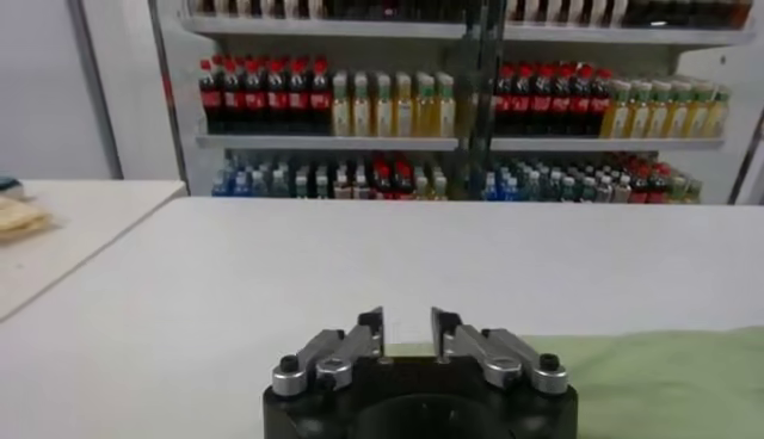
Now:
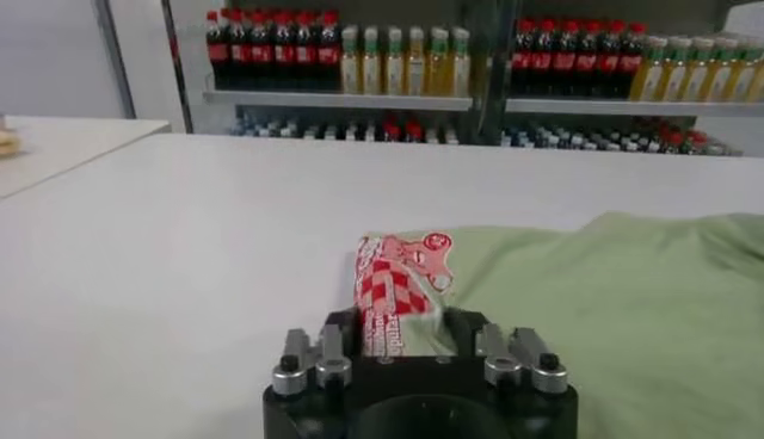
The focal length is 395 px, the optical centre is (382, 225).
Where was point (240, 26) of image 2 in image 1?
[233, 74]
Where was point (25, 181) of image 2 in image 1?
[71, 261]
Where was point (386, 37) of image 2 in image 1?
[375, 83]
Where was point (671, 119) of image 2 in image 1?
[638, 153]
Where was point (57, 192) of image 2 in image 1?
[107, 272]
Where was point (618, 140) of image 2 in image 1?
[593, 173]
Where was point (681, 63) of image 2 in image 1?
[644, 104]
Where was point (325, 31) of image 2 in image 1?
[316, 78]
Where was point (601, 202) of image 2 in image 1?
[606, 260]
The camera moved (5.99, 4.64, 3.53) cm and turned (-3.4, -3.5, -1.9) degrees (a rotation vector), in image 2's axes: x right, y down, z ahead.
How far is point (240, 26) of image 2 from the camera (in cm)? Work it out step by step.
In image 1: (233, 74)
Lens distortion: small
Corrected for the turn = (233, 74) rotated by (3.4, 3.5, 1.9) degrees = (262, 45)
Parallax in x = 262 - 240 = 22 px
Pixels from centre = 262 - 382 = -120 px
Depth = (focal length * move right - pixels from centre * move ahead) / parallax = (395 * 5.99 - (-120) * 3.53) / 22 = (2366.05 - (-423.6)) / 22 = 2789.65 / 22 = 126.8 cm
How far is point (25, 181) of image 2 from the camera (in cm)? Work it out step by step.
In image 1: (71, 261)
Lens distortion: small
Corrected for the turn = (71, 261) rotated by (3.4, 3.5, 1.9) degrees = (109, 227)
Parallax in x = 109 - 25 = 84 px
Pixels from centre = 109 - 382 = -273 px
Depth = (focal length * move right - pixels from centre * move ahead) / parallax = (395 * 5.99 - (-273) * 3.53) / 84 = (2366.05 - (-963.69)) / 84 = 3329.74 / 84 = 39.6 cm
